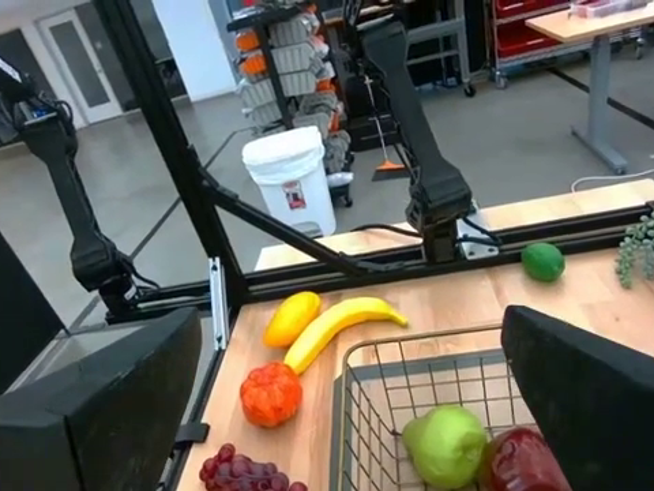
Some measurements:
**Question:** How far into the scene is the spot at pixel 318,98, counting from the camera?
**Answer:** 2.809 m or so.

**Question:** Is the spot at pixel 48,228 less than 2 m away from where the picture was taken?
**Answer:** No.

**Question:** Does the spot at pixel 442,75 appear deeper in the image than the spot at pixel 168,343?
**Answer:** Yes.

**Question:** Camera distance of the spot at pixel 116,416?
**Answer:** Looks like 0.067 m.

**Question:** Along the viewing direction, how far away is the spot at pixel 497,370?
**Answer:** 0.541 m.

